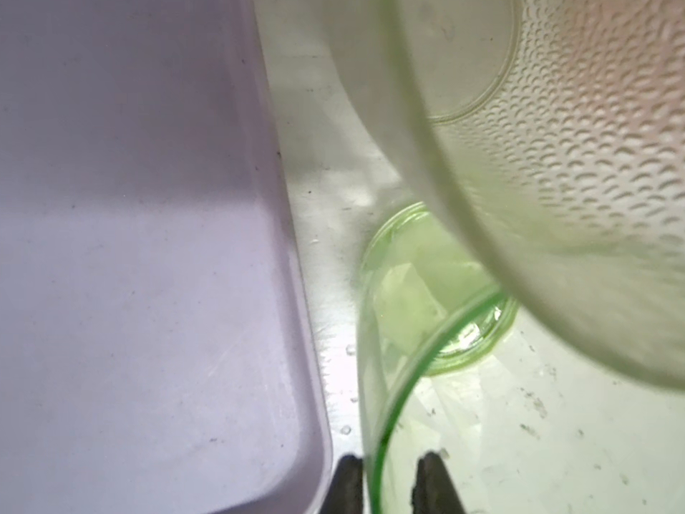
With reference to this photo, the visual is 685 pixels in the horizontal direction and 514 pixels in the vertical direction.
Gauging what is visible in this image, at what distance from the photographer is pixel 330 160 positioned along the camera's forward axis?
142mm

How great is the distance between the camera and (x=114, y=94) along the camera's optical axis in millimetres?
126

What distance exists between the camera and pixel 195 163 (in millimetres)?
135

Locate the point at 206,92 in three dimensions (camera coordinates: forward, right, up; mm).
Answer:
(129, -36, 41)

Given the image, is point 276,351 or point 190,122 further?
point 276,351

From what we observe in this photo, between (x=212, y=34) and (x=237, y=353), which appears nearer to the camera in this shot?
(x=212, y=34)

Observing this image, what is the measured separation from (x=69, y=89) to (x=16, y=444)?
0.318 feet

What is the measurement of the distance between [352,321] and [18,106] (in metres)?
0.106

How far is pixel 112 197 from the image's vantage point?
5.32 inches

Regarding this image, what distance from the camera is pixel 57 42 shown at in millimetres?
121

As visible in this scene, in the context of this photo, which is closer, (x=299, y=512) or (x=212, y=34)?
(x=212, y=34)

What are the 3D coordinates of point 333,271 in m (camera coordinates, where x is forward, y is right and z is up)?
(0.153, -0.002, -0.004)

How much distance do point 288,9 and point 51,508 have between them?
0.155 m

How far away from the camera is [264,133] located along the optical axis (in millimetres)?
133

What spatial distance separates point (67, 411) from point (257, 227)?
74 millimetres

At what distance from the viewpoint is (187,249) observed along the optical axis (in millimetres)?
142

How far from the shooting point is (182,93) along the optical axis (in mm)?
128

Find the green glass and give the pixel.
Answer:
(559,490)
